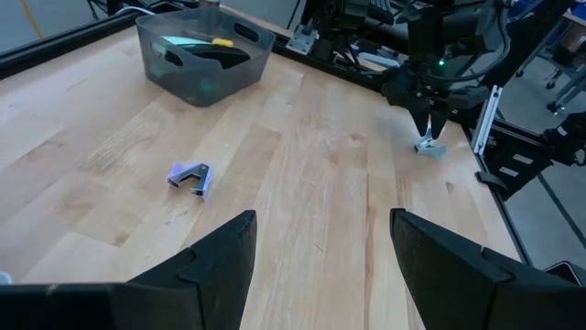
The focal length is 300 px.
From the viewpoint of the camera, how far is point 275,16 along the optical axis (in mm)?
805

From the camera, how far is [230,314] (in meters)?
0.078

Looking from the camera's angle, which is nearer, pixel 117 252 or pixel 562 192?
pixel 117 252

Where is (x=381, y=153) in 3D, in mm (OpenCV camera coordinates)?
(143, -24, 493)

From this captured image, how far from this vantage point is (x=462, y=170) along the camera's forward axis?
53.5 centimetres

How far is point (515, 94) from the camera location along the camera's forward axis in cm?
369.9

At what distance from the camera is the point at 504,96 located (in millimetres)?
3539

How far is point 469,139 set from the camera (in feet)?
2.077

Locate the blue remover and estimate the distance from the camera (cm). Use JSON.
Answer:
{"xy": [428, 145], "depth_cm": 53.1}

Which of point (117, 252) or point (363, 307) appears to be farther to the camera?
point (363, 307)

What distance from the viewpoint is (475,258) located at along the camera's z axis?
0.068 metres

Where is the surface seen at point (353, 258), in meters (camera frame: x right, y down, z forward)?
(0.064, 0.100, 0.326)

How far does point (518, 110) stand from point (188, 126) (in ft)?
13.194

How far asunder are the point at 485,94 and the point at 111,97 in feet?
1.757

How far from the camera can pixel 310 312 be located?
27.0 centimetres

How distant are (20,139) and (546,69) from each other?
6373mm

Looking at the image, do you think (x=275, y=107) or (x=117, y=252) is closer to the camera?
(x=117, y=252)

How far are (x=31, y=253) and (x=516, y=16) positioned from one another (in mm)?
776
